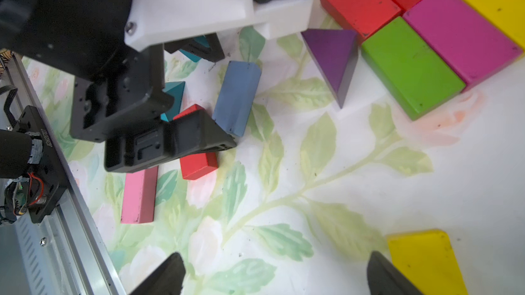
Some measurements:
The yellow block at (420, 252) sits 11.5 centimetres from the camera.
The forward distance from the fingertips along the gripper's pointing direction to the purple triangle is 9.0 centimetres.
The gripper's remaining advance to be level with the slab at (467, 40) is 7.4 centimetres.
In my own camera frame, to point at the purple triangle I have to go up.
Lining up the fingers on the slab at (467, 40) means moving them 11.1 centimetres to the right and 8.1 centimetres up.
With respect to the gripper tips, the lateral displacement of the yellow block at (420, 252) is 7.9 centimetres to the right.
